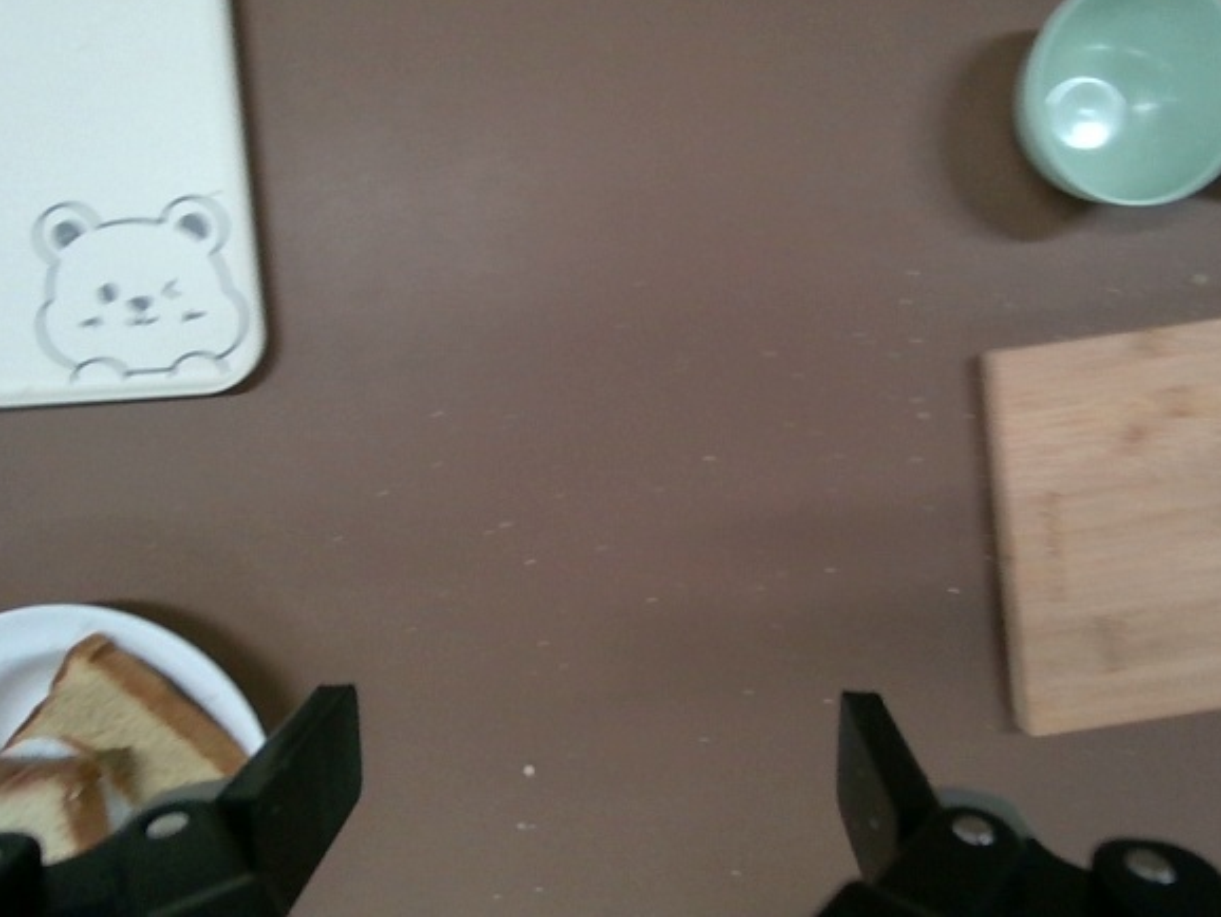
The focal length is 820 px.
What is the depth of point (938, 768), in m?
0.51
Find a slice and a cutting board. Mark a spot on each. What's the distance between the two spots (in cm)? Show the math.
Slice: pixel (108, 700), depth ≈ 45.0 cm
Cutting board: pixel (1158, 453), depth ≈ 48.3 cm
Gap across the image ≈ 61.8 cm
Depth gap = 48.3 - 45.0 = 3.3 cm
Distance = sqrt(gap across the image^2 + depth gap^2) = sqrt(61.8^2 + 3.3^2) = 61.9 cm
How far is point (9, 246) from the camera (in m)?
0.46
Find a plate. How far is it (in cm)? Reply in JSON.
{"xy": [24, 643], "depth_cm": 45.7}
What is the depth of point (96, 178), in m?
0.46
